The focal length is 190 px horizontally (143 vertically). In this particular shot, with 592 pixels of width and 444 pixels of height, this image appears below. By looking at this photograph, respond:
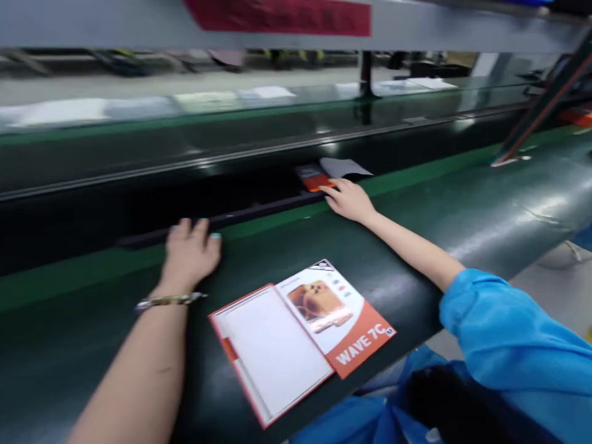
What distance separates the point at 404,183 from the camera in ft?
1.586

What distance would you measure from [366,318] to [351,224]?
0.245m

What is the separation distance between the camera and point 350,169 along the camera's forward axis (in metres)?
0.563

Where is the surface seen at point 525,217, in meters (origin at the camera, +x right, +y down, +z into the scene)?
(0.561, -0.013, 0.310)

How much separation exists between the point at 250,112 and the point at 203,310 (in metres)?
1.164

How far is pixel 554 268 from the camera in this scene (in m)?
0.710

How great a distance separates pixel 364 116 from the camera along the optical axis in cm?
105.9

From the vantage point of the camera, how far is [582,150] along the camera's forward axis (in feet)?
1.285

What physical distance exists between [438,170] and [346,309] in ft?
1.852

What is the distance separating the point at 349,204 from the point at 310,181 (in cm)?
18.4

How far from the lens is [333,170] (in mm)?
568

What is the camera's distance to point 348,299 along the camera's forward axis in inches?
11.33

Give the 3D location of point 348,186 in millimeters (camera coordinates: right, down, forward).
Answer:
(115, -110, 441)

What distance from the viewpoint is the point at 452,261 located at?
0.262 m

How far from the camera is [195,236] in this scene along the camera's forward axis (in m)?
0.485

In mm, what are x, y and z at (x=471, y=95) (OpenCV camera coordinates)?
(3277, -3427, 2795)
